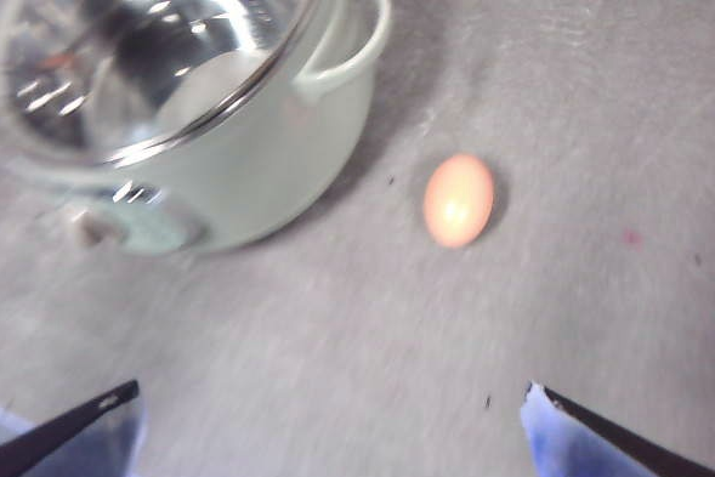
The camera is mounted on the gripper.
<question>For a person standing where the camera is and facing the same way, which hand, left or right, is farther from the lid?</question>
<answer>right</answer>
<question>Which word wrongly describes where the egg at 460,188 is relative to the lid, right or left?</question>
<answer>left</answer>
